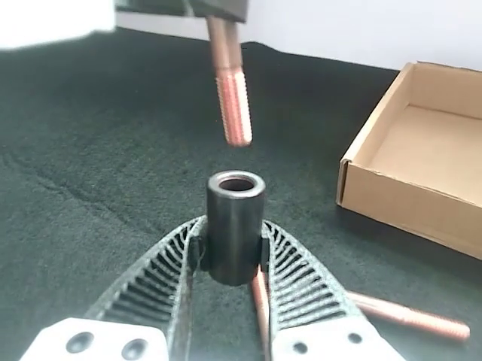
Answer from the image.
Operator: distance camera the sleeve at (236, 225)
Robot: It's about 10.9cm away.
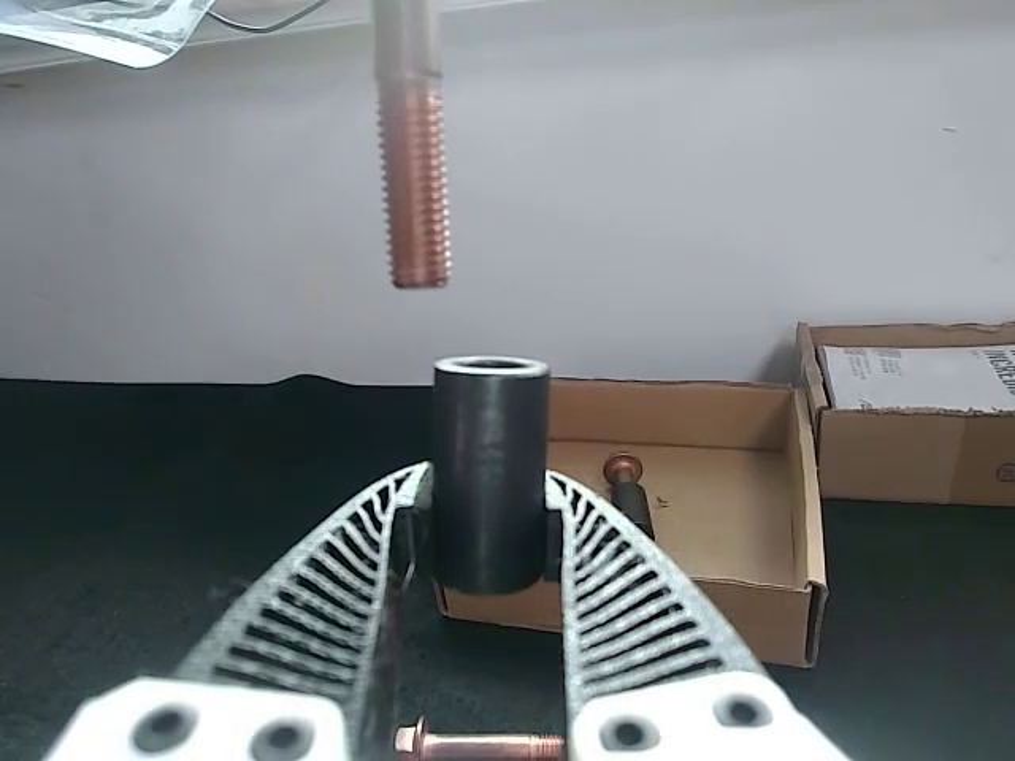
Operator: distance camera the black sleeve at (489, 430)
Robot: It's about 11.4cm away.
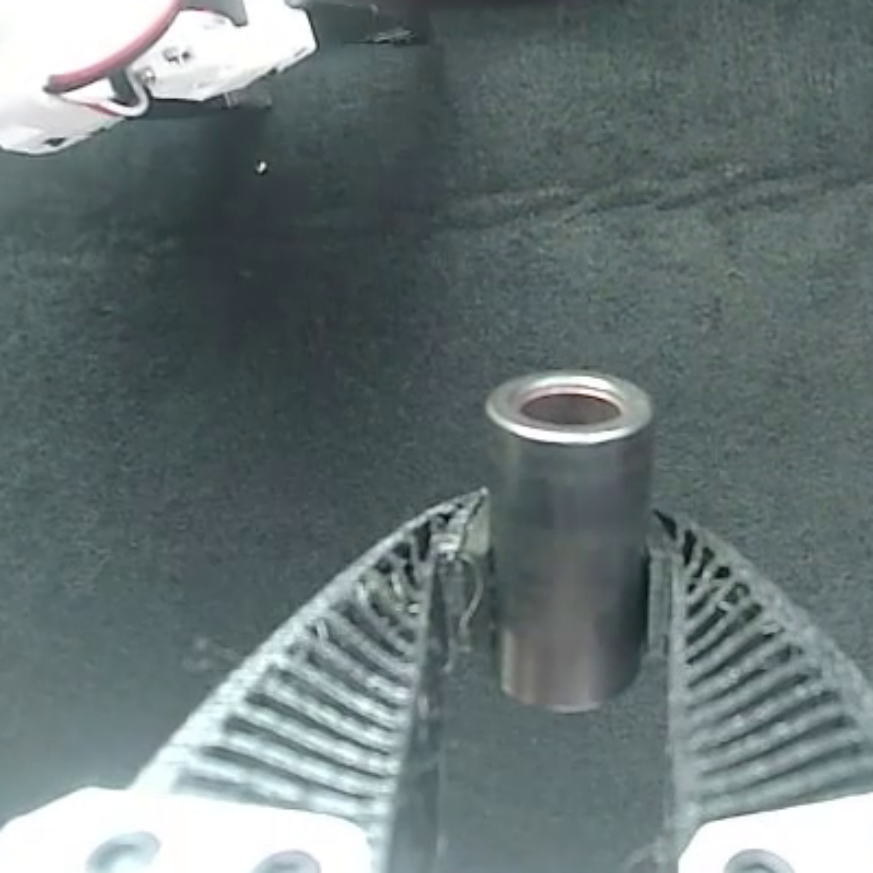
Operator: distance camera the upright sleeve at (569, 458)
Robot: It's about 10.6cm away.
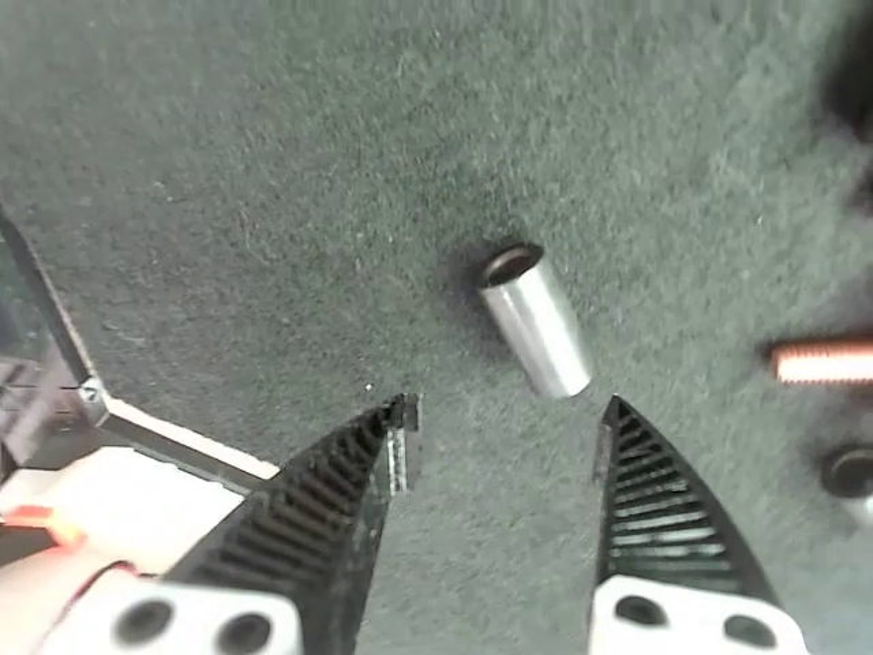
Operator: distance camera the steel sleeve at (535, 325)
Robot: It's about 15.3cm away.
